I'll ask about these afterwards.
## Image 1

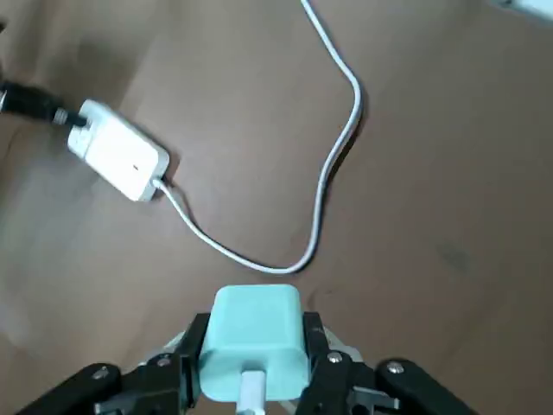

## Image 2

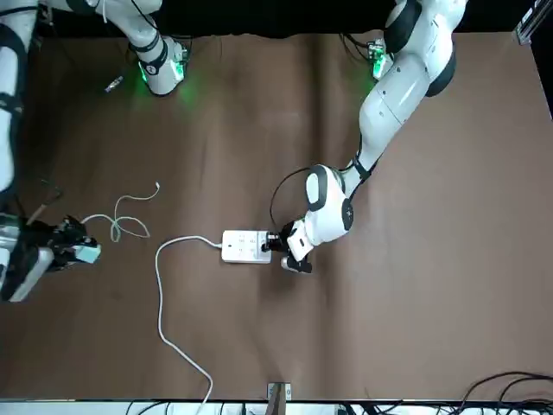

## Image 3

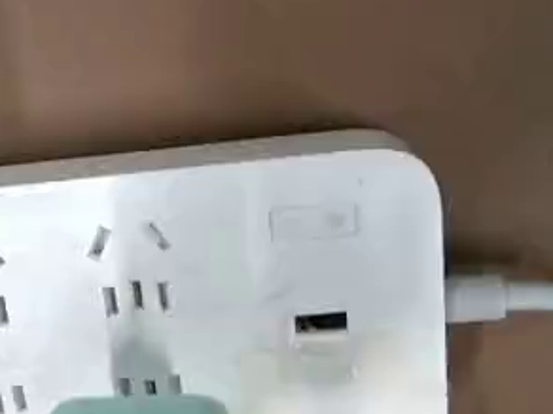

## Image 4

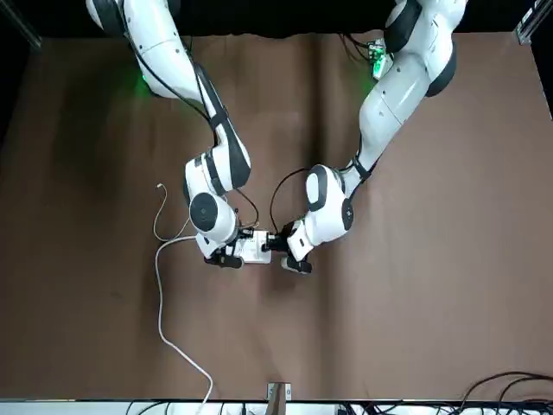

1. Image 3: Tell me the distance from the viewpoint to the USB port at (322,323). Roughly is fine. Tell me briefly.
Maybe 7 inches.
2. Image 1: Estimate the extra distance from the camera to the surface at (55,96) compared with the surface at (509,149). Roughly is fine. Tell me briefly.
by 9 inches
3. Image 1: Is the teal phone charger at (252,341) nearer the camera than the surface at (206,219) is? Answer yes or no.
Yes.
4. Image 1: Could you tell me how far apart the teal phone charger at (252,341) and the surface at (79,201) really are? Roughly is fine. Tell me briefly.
Best guess: 23 inches.
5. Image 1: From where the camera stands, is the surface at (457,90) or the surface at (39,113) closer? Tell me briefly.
The surface at (457,90), I think.
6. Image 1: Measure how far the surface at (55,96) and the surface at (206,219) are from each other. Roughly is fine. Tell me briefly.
I'd say 15 inches.
